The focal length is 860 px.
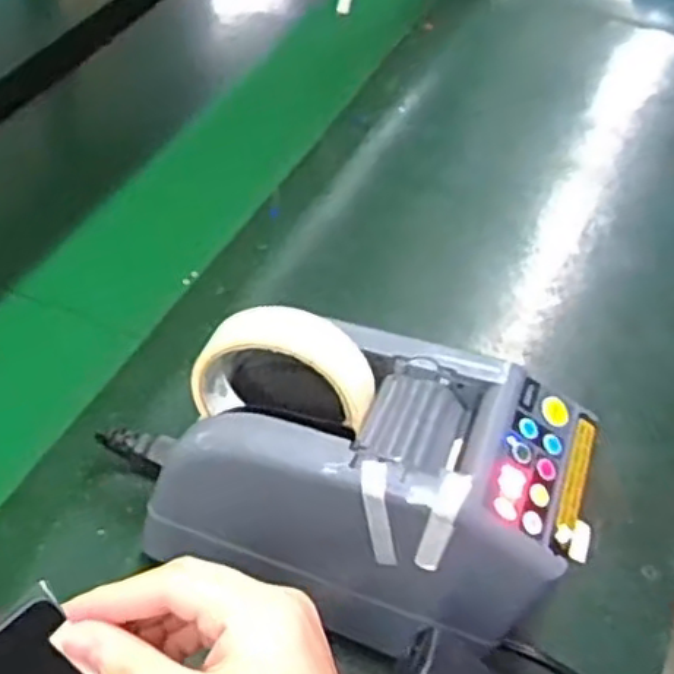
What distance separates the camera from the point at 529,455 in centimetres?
41.7

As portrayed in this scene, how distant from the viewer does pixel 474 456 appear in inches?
16.05

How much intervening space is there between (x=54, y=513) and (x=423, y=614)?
231 mm

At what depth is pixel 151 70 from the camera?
1.46m

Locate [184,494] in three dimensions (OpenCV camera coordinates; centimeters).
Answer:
(-8.0, 8.3, 44.2)

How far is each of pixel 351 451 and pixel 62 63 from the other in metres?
0.68

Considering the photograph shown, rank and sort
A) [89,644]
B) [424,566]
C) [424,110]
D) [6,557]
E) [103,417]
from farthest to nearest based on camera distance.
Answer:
[424,110] > [103,417] > [6,557] > [424,566] > [89,644]

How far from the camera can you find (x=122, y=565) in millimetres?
489

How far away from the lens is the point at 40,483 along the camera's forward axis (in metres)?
0.51

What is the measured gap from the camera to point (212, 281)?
69.0cm

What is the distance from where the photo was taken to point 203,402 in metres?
0.45

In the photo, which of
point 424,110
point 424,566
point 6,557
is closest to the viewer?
point 424,566

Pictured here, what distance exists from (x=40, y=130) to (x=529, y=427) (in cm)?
109.1

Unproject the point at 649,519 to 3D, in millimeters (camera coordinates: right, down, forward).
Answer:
(196, 118, 566)

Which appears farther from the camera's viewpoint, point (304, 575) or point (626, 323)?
point (626, 323)

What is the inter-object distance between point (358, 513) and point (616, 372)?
0.30 m

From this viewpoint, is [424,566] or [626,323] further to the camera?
[626,323]

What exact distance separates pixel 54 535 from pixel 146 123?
1098 millimetres

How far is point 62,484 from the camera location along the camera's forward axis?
0.51 m

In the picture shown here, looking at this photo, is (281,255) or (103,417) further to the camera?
(281,255)

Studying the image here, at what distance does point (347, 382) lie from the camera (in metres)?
0.42

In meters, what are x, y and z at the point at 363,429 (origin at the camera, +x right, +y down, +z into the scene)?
(0.012, 0.046, 0.423)

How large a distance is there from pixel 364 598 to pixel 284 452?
3.64 inches
